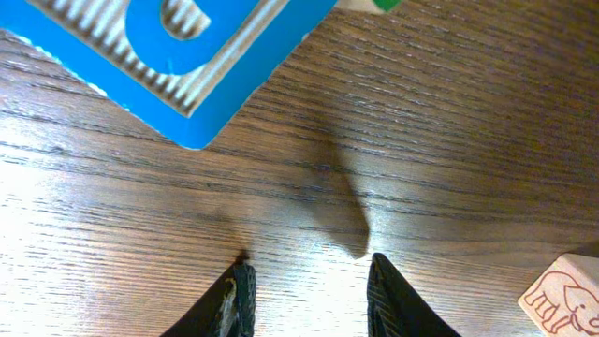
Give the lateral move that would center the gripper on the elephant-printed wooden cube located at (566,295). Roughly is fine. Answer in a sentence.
Measured left/right from the fingertips, the elephant-printed wooden cube located at (566,295) sits 10 cm right.

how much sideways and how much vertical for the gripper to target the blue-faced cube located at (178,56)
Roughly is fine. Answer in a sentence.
The horizontal and vertical correction to target the blue-faced cube located at (178,56) is 1 cm left and 7 cm up.

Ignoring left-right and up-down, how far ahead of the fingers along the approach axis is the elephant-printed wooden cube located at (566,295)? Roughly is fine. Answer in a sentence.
The approach-axis offset between the TCP and the elephant-printed wooden cube located at (566,295) is 1 cm.

